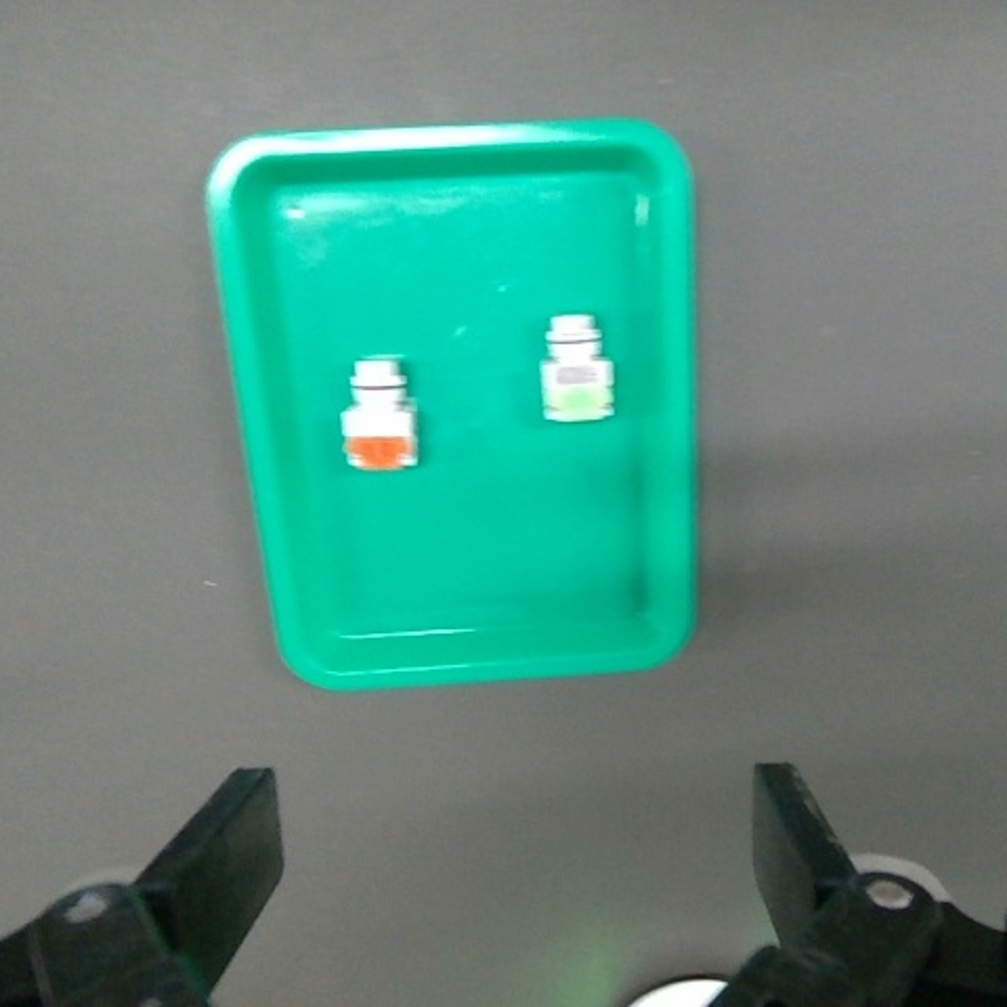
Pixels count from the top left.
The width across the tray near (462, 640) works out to 26.7 centimeters.
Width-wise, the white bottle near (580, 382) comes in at 4.1 centimeters.
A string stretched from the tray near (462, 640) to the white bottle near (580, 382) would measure 19.0 centimeters.
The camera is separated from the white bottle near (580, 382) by 47.7 centimeters.
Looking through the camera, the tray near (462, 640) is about 54.1 centimeters away.
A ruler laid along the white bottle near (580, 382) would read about 6.1 centimeters.
